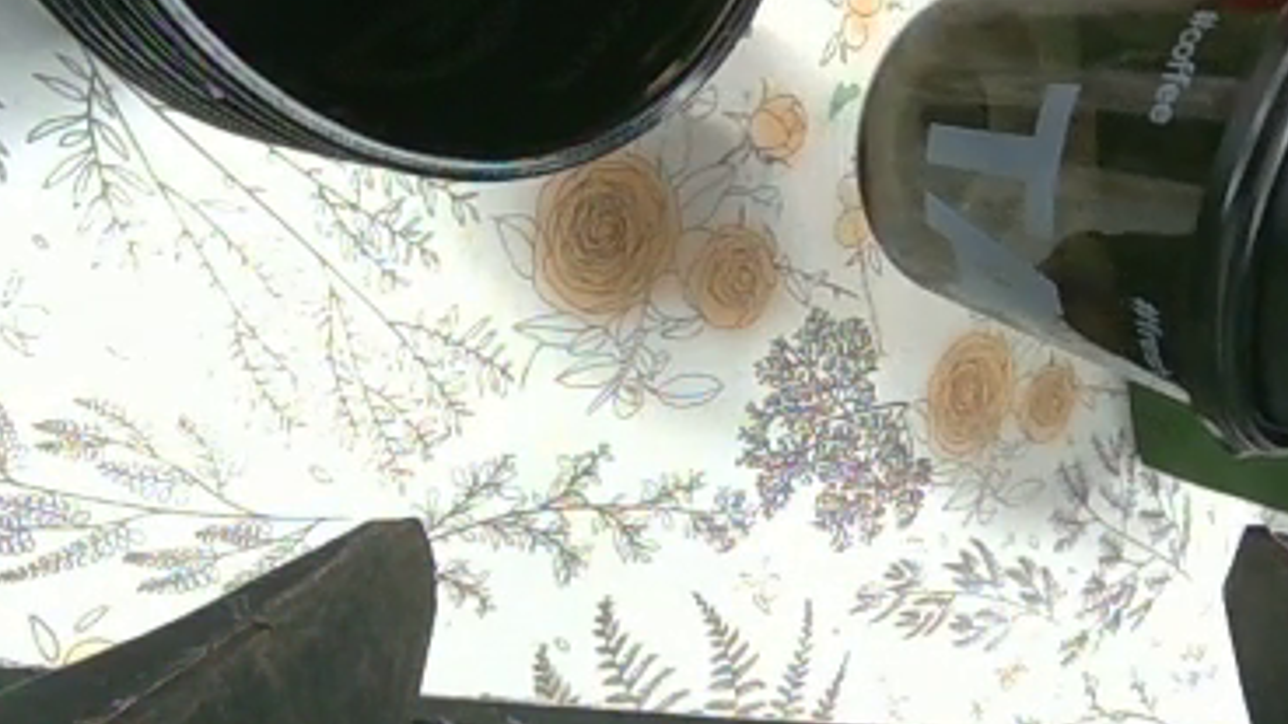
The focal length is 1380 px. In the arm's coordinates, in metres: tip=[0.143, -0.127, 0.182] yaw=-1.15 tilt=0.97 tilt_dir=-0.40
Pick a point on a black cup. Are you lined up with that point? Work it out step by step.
Black cup: pixel (1202, 183)
Going straight down, the gripper lands at: (203, 324)
Gap right in the image ≈ 0.095 m
Gap up in the image ≈ 0.032 m
Image right, in the arm's axes = (cos(yaw), sin(yaw)) = (cos(-1.15), sin(-1.15)) = (0.408, -0.913)
Image up, in the arm's axes = (-sin(yaw), cos(yaw)) = (0.913, 0.408)
Move = gap right · image right + gap up · image up = 0.095 · (0.408, -0.913) + 0.032 · (0.913, 0.408) = (0.068, -0.074) m
Target = tip + move = (0.143, -0.127) + (0.068, -0.074) = (0.211, -0.201) m
Length of the move = √(0.068² + (-0.074)²) = 0.100 m
Lined up (within 0.02 m)? 0.100 ≥ 0.02, so no
